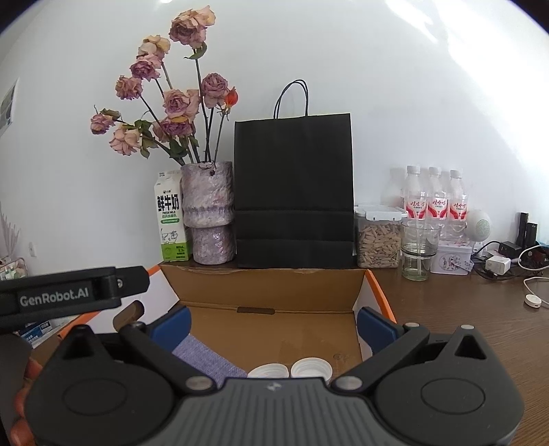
For this image, determine the depth of the spot at [459, 339].
=> about 6.7 centimeters
please estimate depth for the spot at [175, 238]
=> about 62.5 centimeters
Could you estimate how much farther the spot at [462, 167] is from the camera than the spot at [323, 310]?
=> about 13.9 centimeters
By how much does the camera's distance to the spot at [65, 268] exceed its distance to the spot at [493, 239]?
=> about 39.3 centimeters
need distance the spot at [459, 339] to the spot at [462, 167]
=> about 66.0 centimeters
distance from camera to the spot at [389, 153]?
=> about 55.1 centimeters
Roughly how far is the spot at [493, 239] from the spot at [389, 153] in the actual scene?
=> about 40.2 centimeters
